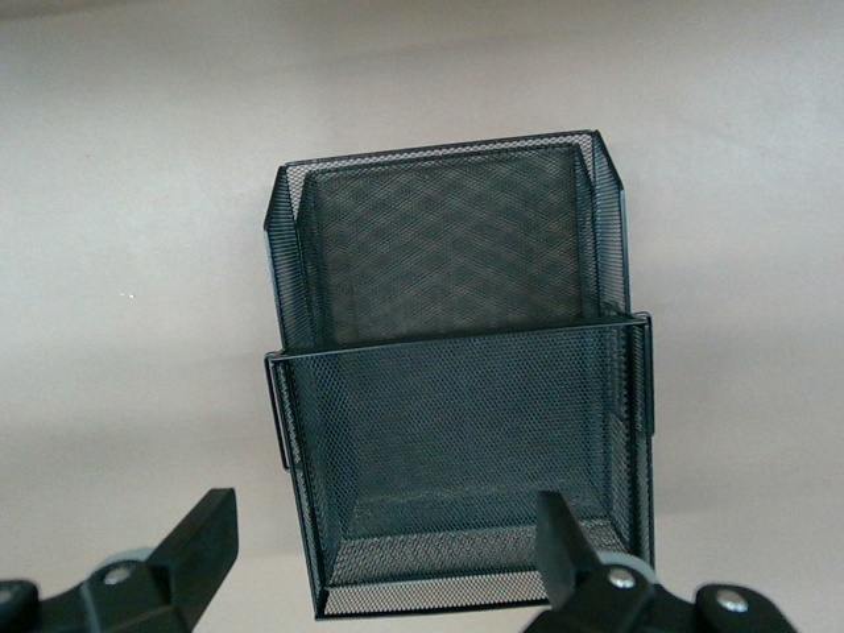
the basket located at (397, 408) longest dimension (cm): 36.3
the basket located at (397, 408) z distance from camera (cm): 48.2
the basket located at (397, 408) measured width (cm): 25.5
